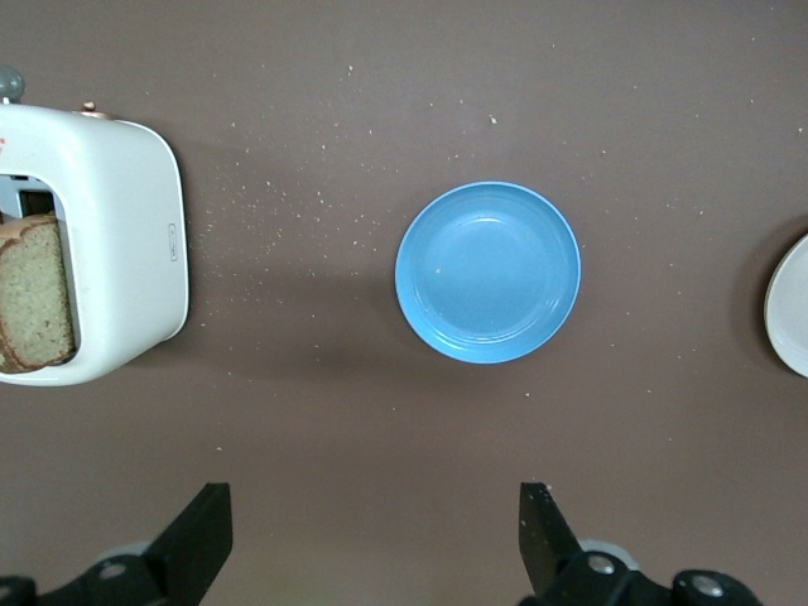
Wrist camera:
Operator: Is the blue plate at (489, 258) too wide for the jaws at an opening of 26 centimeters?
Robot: no
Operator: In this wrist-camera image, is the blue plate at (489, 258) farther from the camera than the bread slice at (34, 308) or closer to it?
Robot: farther
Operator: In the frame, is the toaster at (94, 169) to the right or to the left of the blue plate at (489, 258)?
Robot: left
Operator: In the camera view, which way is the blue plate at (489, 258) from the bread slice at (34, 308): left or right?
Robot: right
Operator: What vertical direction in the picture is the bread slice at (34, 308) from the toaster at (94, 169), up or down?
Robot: down
